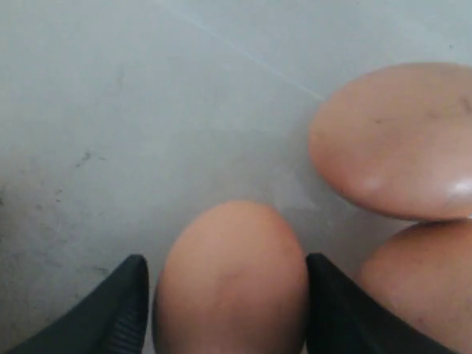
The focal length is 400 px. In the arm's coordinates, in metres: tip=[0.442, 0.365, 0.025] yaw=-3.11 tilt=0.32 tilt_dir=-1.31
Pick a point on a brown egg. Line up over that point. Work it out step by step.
Brown egg: pixel (230, 299)
Going straight down, the gripper lands at: (226, 283)
Error right in the image ≈ 0.003 m
Error up in the image ≈ 0.004 m
Image right, in the arm's axes = (cos(yaw), sin(yaw)) = (cos(-3.11), sin(-3.11)) = (-1.000, -0.032)
Image up, in the arm's axes = (-sin(yaw), cos(yaw)) = (0.032, -1.000)
Move = error right * image right + error up * image up = 0.003 * (-1.000, -0.032) + 0.004 * (0.032, -1.000) = (-0.003, -0.004) m
Goal = tip + move = (0.442, 0.365) + (-0.003, -0.004) = (0.439, 0.361) m
Distance to move = sqrt((-0.003)^2 + (-0.004)^2) = 0.005 m
Already lined up (within 0.02 m)? 0.005 < 0.02, so yes
